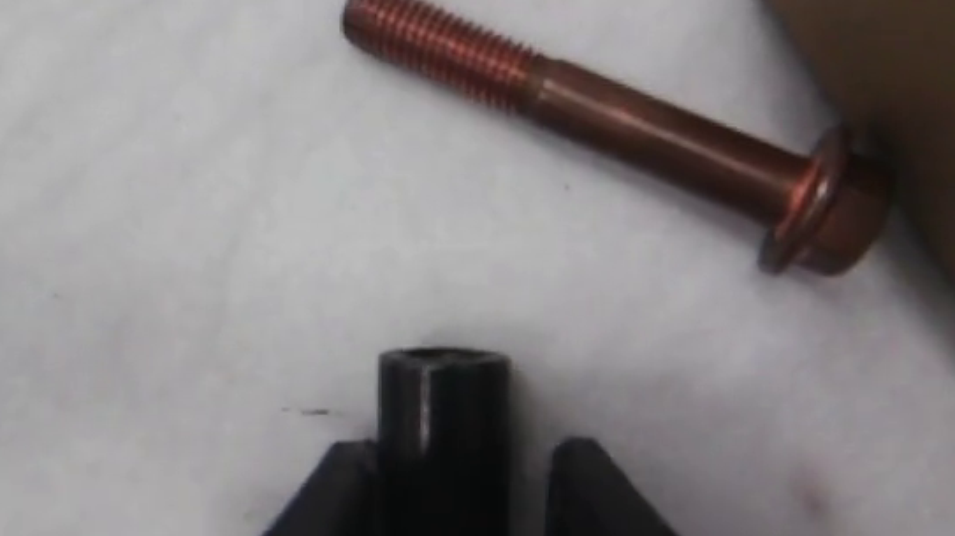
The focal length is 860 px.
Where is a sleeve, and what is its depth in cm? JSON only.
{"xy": [447, 492], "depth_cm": 10.3}
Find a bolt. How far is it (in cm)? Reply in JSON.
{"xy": [635, 132], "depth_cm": 10.8}
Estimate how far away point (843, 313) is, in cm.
12.0
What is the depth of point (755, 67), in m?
0.119
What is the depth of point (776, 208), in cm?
10.5
